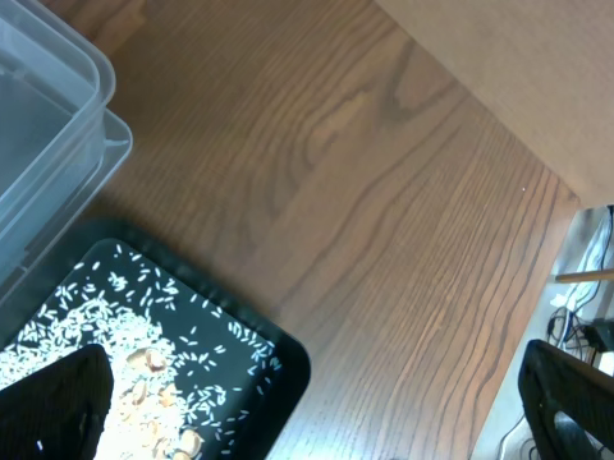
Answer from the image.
Q: Which one is more in the foreground, the spot at pixel (90, 391) or the spot at pixel (331, 405)?
A: The spot at pixel (90, 391)
Q: Which one is more in the foreground, the spot at pixel (563, 157) or the spot at pixel (118, 95)?
A: The spot at pixel (118, 95)
Q: Which one is more in the foreground, the spot at pixel (381, 252) or the spot at pixel (179, 192)?
A: The spot at pixel (179, 192)
Q: Depth reading at the spot at pixel (284, 401)?
A: 309 mm
Q: Give me the direct distance from the spot at pixel (118, 95) to the spot at pixel (284, 401).
A: 265 mm
Q: What is the true 3D distance from the spot at pixel (179, 192) to the spot at pixel (563, 157)?
A: 399 mm
Q: distance the spot at pixel (331, 405) and the spot at pixel (90, 391)
A: 279 mm
